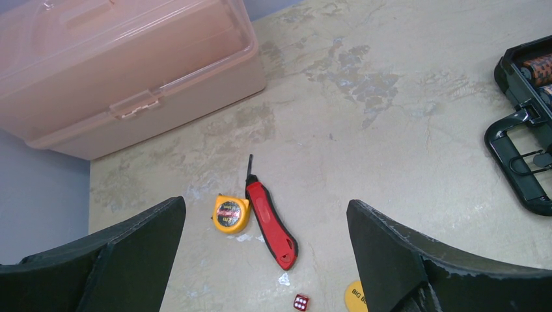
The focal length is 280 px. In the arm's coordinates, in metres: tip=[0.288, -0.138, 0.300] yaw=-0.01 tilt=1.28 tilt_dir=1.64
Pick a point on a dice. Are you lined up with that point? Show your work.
Dice: pixel (301, 299)
Going straight down, the gripper lands at: (324, 255)
Offset right in the picture ≈ -0.033 m
Offset up in the picture ≈ -0.056 m
Picture right, in the arm's axes = (cos(yaw), sin(yaw)) = (cos(-0.01), sin(-0.01)) = (1.000, -0.010)
Picture up, in the arm's axes = (-sin(yaw), cos(yaw)) = (0.010, 1.000)
Move = offset right × picture right + offset up × picture up = -0.033 × (1.000, -0.010) + (-0.056) × (0.010, 1.000) = (-0.034, -0.056) m
Goal = tip + move = (0.288, -0.138) + (-0.034, -0.056) = (0.254, -0.194) m
Distance to move = √((-0.034)² + (-0.056)²) = 0.066 m
Lined up (within 0.02 m)? 0.066 ≥ 0.02, so no
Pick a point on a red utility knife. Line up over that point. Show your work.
Red utility knife: pixel (280, 242)
Going straight down, the gripper lands at: (324, 255)
Offset right in the picture ≈ -0.060 m
Offset up in the picture ≈ 0.018 m
Picture right, in the arm's axes = (cos(yaw), sin(yaw)) = (cos(-0.01), sin(-0.01)) = (1.000, -0.010)
Picture up, in the arm's axes = (-sin(yaw), cos(yaw)) = (0.010, 1.000)
Move = offset right × picture right + offset up × picture up = -0.060 × (1.000, -0.010) + 0.018 × (0.010, 1.000) = (-0.060, 0.019) m
Goal = tip + move = (0.288, -0.138) + (-0.060, 0.019) = (0.228, -0.119) m
Distance to move = √((-0.060)² + 0.019²) = 0.063 m
Lined up before the move (within 0.02 m)? 0.063 ≥ 0.02, so no
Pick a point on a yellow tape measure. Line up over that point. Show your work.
Yellow tape measure: pixel (230, 212)
Going straight down, the gripper lands at: (324, 255)
Offset right in the picture ≈ -0.140 m
Offset up in the picture ≈ 0.066 m
Picture right, in the arm's axes = (cos(yaw), sin(yaw)) = (cos(-0.01), sin(-0.01)) = (1.000, -0.010)
Picture up, in the arm's axes = (-sin(yaw), cos(yaw)) = (0.010, 1.000)
Move = offset right × picture right + offset up × picture up = -0.140 × (1.000, -0.010) + 0.066 × (0.010, 1.000) = (-0.139, 0.067) m
Goal = tip + move = (0.288, -0.138) + (-0.139, 0.067) = (0.149, -0.071) m
Distance to move = √((-0.139)² + 0.067²) = 0.154 m
Lined up before the move (within 0.02 m)? 0.154 ≥ 0.02, so no
